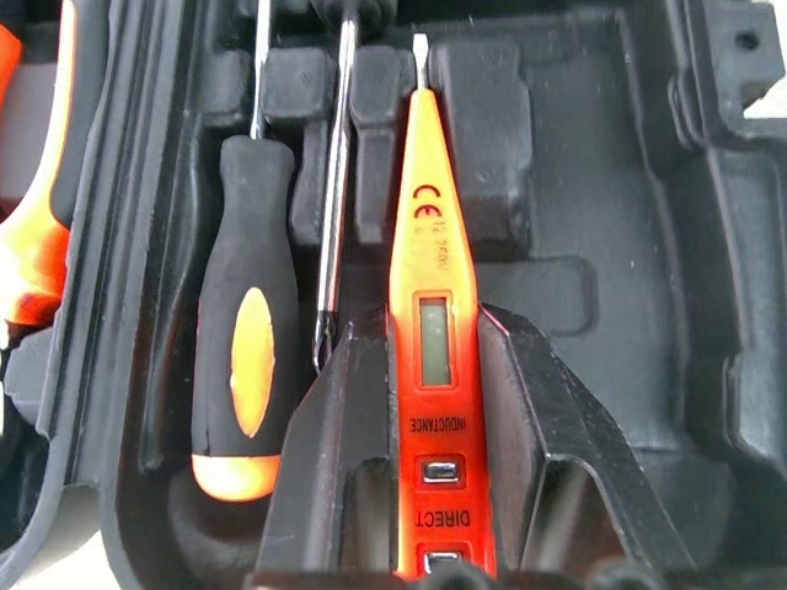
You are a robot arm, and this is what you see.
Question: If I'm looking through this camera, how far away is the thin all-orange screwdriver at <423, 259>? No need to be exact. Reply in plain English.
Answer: The range from the camera to the thin all-orange screwdriver at <423, 259> is 10 centimetres.

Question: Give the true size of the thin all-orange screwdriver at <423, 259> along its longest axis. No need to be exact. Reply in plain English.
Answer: From one end to the other, the thin all-orange screwdriver at <423, 259> is roughly 10 centimetres.

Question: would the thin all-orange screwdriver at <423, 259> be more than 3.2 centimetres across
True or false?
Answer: False

